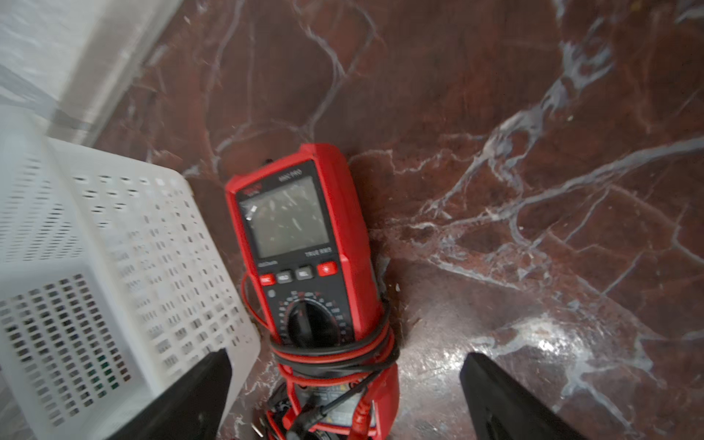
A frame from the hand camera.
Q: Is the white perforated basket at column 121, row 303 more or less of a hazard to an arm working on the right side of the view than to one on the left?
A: Less
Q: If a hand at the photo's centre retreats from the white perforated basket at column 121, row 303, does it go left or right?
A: Right
